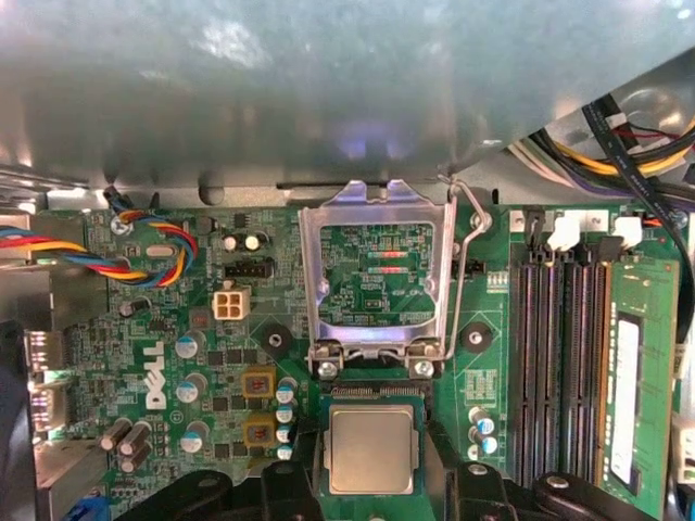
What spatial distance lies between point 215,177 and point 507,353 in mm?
124

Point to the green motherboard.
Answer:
(196, 327)

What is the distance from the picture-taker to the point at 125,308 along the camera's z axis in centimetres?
14.9

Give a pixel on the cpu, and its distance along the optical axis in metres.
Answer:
[371, 450], 0.151 metres

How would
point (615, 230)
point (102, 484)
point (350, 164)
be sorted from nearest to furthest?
point (350, 164)
point (615, 230)
point (102, 484)

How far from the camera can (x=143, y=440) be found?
6.36 inches

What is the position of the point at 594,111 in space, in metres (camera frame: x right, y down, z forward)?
(0.082, -0.052, 0.142)

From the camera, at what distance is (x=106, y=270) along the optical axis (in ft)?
0.311

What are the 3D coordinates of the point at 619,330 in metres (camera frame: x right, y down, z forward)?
(0.093, 0.022, 0.145)

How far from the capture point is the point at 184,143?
89 millimetres

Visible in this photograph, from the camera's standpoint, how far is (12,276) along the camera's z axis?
5.07 inches

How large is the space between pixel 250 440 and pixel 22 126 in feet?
0.409

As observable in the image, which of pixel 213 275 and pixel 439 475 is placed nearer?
pixel 439 475

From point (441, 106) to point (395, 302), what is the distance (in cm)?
10.6

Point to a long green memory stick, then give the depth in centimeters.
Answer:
(636, 379), 13.8 centimeters

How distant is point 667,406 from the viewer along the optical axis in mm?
126

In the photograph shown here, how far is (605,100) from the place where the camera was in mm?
163

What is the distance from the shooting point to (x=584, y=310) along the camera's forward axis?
0.156 meters

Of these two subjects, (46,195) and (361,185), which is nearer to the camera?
(361,185)

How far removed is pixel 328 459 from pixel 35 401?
111 mm
